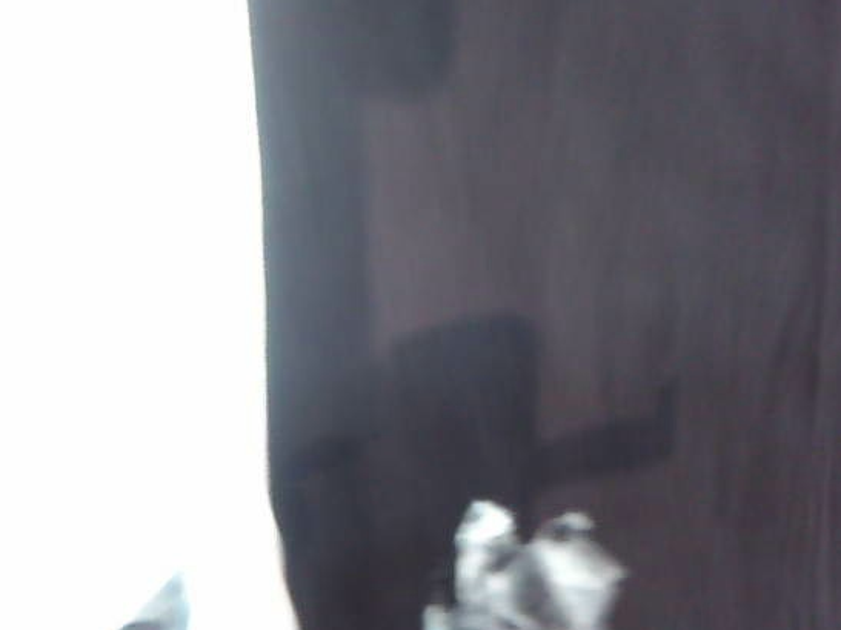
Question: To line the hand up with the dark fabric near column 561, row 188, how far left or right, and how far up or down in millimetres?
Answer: 44 millimeters right and 33 millimeters up

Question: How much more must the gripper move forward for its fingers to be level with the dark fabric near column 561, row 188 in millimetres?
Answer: Approximately 69 millimeters

